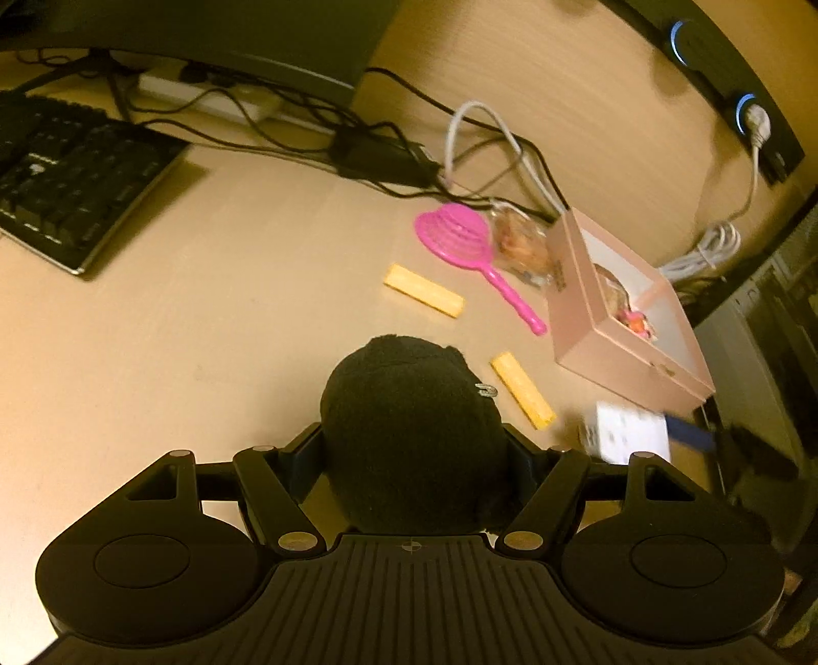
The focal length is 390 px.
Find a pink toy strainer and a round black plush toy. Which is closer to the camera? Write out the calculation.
Pink toy strainer: pixel (453, 231), depth ~ 33.4 cm
Round black plush toy: pixel (415, 442), depth ~ 11.2 cm
Depths: 11.2 < 33.4
Answer: round black plush toy
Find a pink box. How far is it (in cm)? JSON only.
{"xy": [663, 375], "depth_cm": 31.5}
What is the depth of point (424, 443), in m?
0.11
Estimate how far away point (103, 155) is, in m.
0.18
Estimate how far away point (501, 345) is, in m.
0.31
